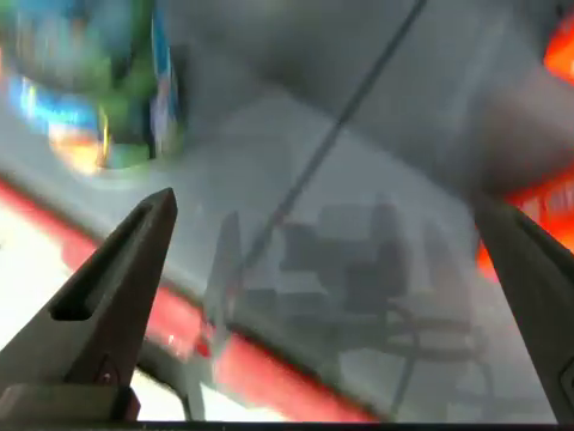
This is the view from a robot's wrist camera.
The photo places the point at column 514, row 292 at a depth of 99 millimetres.
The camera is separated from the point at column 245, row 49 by 249 millimetres.
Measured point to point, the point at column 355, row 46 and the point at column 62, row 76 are 194 millimetres apart.
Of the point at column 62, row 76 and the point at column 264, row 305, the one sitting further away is the point at column 264, row 305.
